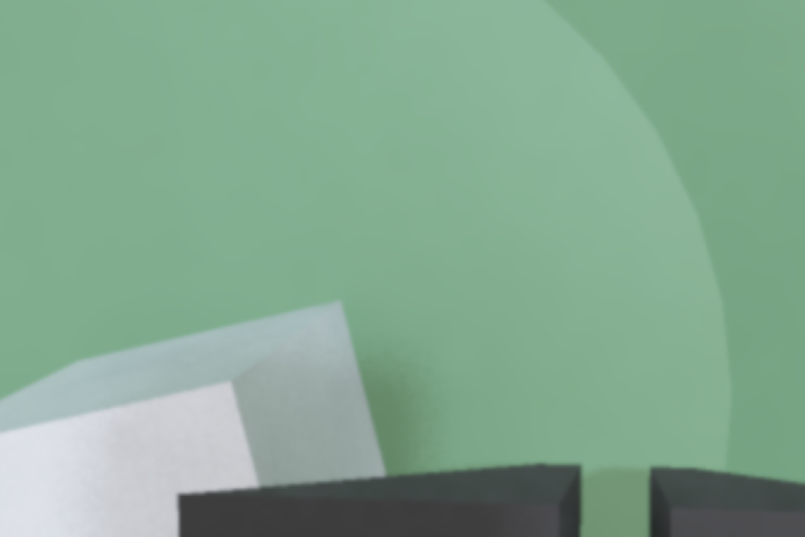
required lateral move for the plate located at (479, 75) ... left
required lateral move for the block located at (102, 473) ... left
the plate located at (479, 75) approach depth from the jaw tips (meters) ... 0.022
